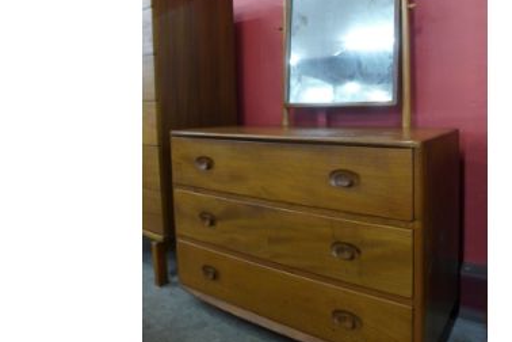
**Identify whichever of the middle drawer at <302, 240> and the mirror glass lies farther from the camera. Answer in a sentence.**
The mirror glass sits farther back.

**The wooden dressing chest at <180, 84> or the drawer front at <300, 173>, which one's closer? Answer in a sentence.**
The nearer one is the drawer front.

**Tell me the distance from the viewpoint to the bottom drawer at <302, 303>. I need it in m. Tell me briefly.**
1.35 metres or so.

